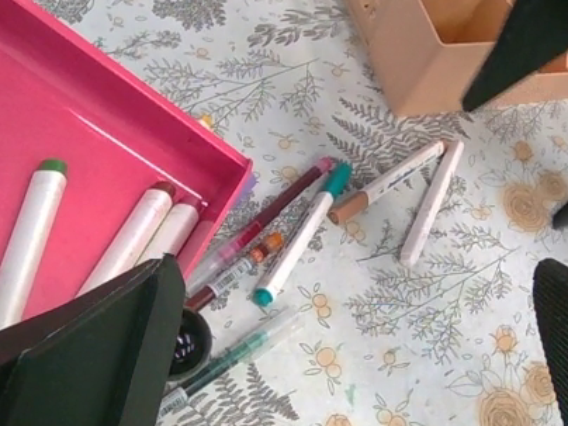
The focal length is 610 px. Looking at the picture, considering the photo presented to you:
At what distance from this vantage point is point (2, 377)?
83 millimetres

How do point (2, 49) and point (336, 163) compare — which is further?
point (336, 163)

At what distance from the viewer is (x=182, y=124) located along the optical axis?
0.277m

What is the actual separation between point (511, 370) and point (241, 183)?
0.821ft

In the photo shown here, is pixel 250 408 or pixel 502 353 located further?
pixel 502 353

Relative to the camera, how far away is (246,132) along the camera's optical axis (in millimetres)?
444

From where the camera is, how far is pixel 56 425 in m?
0.095

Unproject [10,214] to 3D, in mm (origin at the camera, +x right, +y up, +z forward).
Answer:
(-109, 0, 259)

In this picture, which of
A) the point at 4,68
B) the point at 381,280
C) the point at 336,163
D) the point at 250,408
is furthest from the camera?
the point at 336,163

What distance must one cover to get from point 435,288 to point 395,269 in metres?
0.031

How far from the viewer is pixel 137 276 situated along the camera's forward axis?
5.16 inches

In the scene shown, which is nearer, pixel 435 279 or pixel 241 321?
pixel 241 321

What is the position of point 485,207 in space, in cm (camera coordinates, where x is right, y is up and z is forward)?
(16.0, 0.4, 46.3)

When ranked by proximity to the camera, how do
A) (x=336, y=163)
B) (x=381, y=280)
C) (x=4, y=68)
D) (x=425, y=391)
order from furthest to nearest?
(x=336, y=163), (x=381, y=280), (x=425, y=391), (x=4, y=68)

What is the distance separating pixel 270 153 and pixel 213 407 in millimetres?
177

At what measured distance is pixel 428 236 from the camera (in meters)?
0.440

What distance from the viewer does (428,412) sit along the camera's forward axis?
0.381m

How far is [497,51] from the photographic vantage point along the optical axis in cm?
28.8

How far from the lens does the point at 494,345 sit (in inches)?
16.19

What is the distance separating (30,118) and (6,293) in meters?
0.076

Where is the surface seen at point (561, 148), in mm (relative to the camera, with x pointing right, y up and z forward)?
(248, 58, 512)

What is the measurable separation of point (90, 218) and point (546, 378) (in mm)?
320

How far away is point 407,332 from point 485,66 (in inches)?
7.42
